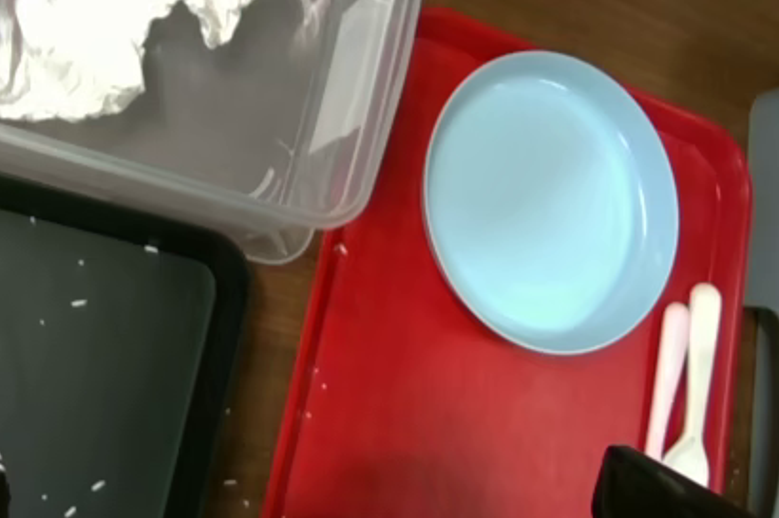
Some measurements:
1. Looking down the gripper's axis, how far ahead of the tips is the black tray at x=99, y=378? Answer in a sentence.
The forward distance from the fingertips along the tool axis to the black tray at x=99, y=378 is 175 mm.
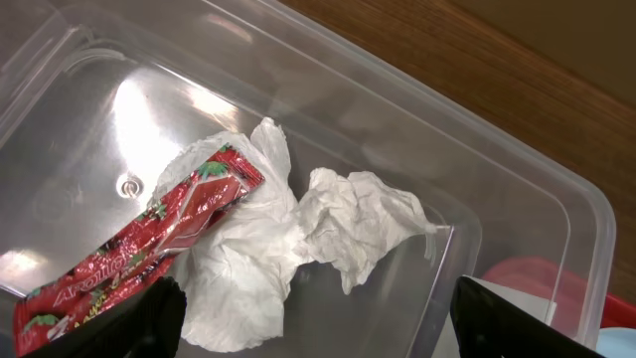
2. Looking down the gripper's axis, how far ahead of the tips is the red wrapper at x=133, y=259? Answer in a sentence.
The forward distance from the fingertips along the tool axis to the red wrapper at x=133, y=259 is 53 mm.
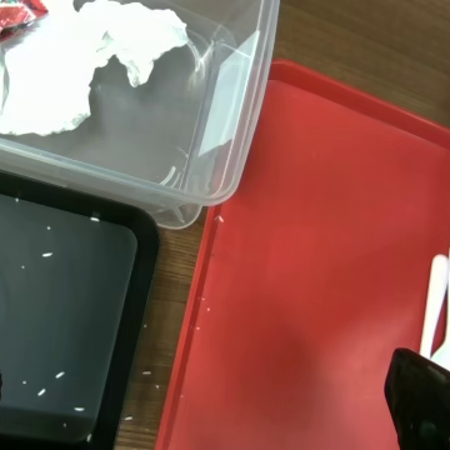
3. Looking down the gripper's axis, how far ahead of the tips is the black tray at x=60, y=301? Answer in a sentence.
The forward distance from the fingertips along the tool axis to the black tray at x=60, y=301 is 176 mm.
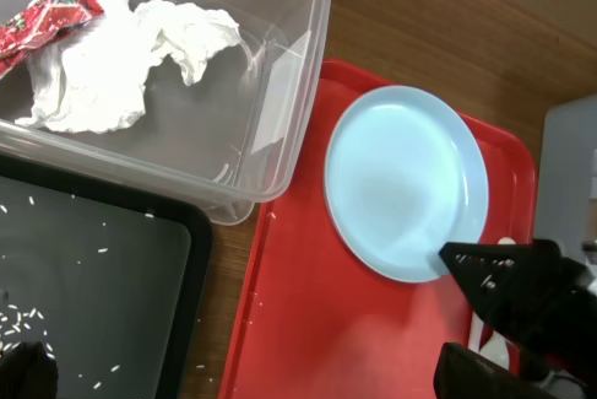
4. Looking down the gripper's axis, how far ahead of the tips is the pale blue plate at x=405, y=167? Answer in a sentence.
The forward distance from the fingertips along the tool axis to the pale blue plate at x=405, y=167 is 306 mm.
